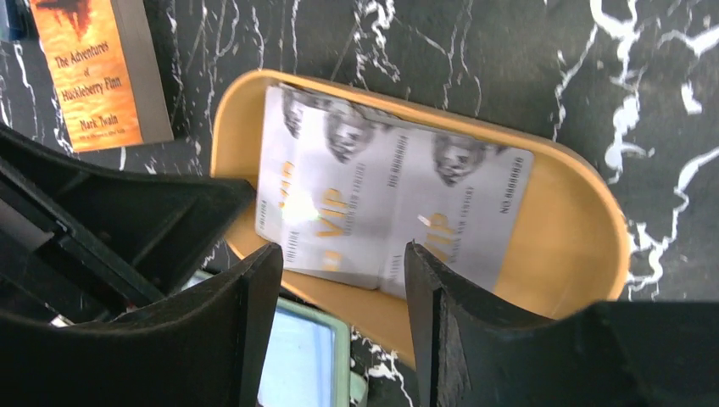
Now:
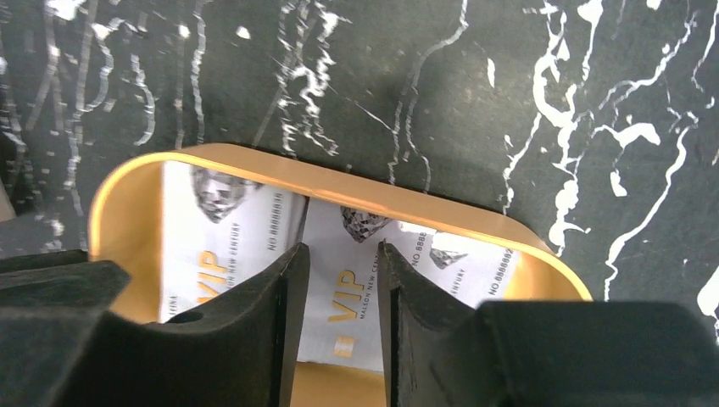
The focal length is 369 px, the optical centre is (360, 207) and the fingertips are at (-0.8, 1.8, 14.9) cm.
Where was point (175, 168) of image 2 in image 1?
[273, 93]
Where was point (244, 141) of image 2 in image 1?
[326, 72]
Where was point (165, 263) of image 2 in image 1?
[260, 173]
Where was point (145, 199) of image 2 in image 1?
[252, 119]
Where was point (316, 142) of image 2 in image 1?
[382, 70]
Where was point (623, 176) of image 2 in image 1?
[698, 90]
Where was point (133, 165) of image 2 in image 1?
[242, 80]
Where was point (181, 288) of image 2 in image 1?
[269, 194]
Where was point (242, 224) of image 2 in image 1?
[313, 138]
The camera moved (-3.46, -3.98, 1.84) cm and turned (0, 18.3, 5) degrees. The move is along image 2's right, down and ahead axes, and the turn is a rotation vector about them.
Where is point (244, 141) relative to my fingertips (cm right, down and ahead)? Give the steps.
Match in image 1: (326, 72)
Lens distortion: small
Corrected for the turn = (326, 72) rotated by (0, -18.3, -5) degrees = (186, 69)
Parallax in y = 69 − 141 = -72 px
Pixels from centre = 69 − 207 = -138 px
Depth = (focal length × move down − pixels from centre × move ahead) ÷ parallax = (369 × (-3.98) − (-138) × 1.84) ÷ (-72) = (-1468.62 − (-253.92)) ÷ (-72) = -1214.7 ÷ (-72) = 16.9 cm
Right of the camera = (x − centre x) × depth ÷ focal length = (244 − 360) × 16.9 ÷ 369 = -5.3 cm
Down from the camera = (y − centre y) × depth ÷ focal length = (141 − 207) × 16.9 ÷ 369 = -3.0 cm
Offset = (right, down, depth) − fingertips = (-5.3, -3.0, 16.9) − (-0.8, 1.8, 14.9) = (-4.5, -4.8, 2.0) cm
Would the fingertips close on that exact spot? no
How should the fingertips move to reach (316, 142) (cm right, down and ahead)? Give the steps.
Match in image 1: (382, 70)
Lens distortion: small
Corrected for the turn = (382, 70) rotated by (0, -18.3, -5) degrees = (249, 69)
Parallax in y = 69 − 142 = -73 px
Pixels from centre = 69 − 207 = -138 px
Depth = (focal length × move down − pixels from centre × move ahead) ÷ parallax = (369 × (-3.98) − (-138) × 1.84) ÷ (-73) = (-1468.62 − (-253.92)) ÷ (-73) = -1214.7 ÷ (-73) = 16.6 cm
Right of the camera = (x − centre x) × depth ÷ focal length = (316 − 360) × 16.6 ÷ 369 = -2.0 cm
Down from the camera = (y − centre y) × depth ÷ focal length = (142 − 207) × 16.6 ÷ 369 = -2.9 cm
Offset = (right, down, depth) − fingertips = (-2.0, -2.9, 16.6) − (-0.8, 1.8, 14.9) = (-1.2, -4.7, 1.7) cm
Would the fingertips close on that exact spot? no
